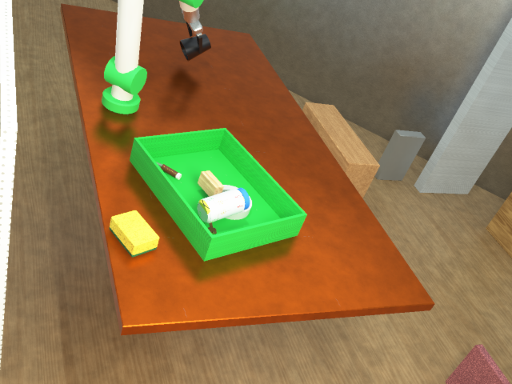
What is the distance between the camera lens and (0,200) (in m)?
0.842

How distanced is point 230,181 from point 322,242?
314 mm

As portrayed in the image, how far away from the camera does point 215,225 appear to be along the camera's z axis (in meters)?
1.461

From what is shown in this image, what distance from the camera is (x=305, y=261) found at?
57.52 inches

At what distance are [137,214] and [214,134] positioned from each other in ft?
1.414

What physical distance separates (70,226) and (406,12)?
2489 mm

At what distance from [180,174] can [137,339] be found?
87.9 cm

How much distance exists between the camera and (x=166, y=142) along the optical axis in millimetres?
1598

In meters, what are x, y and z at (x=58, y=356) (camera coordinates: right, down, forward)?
(-0.685, 0.571, 2.001)

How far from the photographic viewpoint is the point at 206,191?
4.959 ft

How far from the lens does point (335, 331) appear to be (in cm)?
249.1

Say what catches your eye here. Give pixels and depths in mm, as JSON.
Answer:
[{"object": "jar", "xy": [223, 205], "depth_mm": 1414}, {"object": "block", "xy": [210, 183], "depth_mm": 1494}]

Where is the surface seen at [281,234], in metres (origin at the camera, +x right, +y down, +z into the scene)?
(0.065, 0.108, 1.478)

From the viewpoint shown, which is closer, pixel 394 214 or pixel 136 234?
pixel 136 234

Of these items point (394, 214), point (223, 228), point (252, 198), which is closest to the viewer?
point (223, 228)

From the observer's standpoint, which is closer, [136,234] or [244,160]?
[136,234]

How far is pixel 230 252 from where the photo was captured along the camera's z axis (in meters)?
1.392

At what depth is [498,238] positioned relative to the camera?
3466mm
